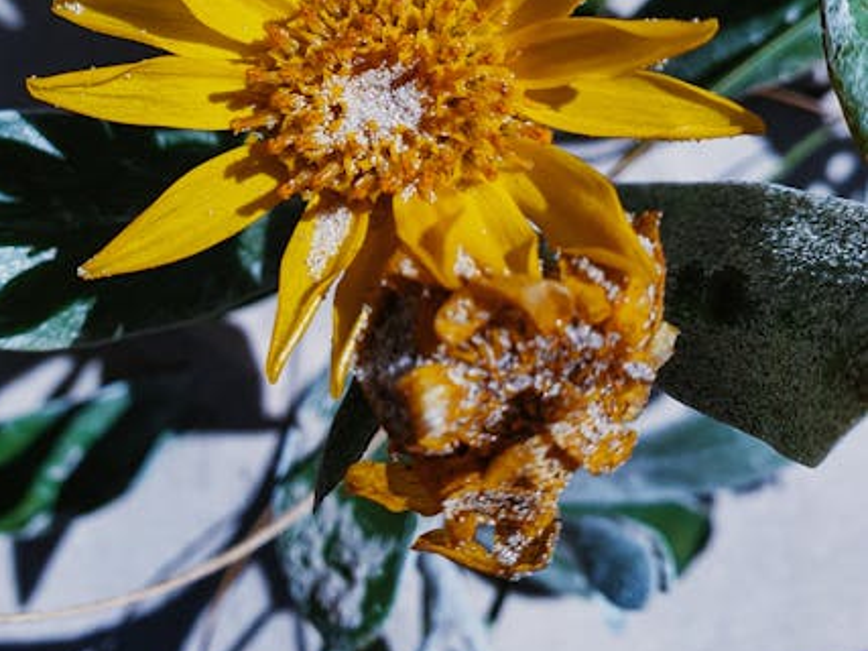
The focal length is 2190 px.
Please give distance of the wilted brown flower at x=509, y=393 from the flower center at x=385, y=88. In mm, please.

I'd say 35 millimeters.

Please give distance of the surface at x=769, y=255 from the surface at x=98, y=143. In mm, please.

I'd say 65 millimeters.

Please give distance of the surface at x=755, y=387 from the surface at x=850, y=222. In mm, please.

I'd say 16 millimeters.

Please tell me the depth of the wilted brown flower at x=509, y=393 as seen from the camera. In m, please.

Its depth is about 0.162 meters.

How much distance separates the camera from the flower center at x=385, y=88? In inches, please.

The flower center at x=385, y=88 sits about 7.3 inches away.

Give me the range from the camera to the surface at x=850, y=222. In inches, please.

Roughly 6.9 inches.

